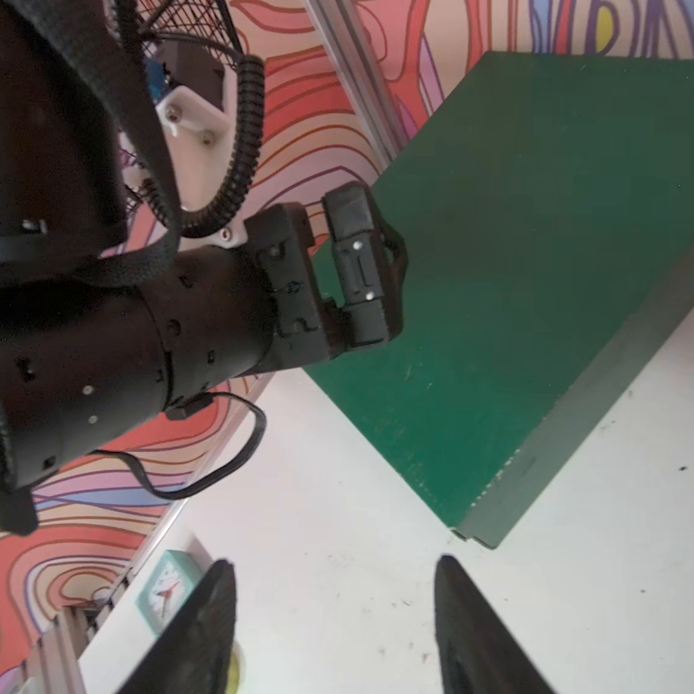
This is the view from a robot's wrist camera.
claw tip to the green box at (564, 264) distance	0.253 meters
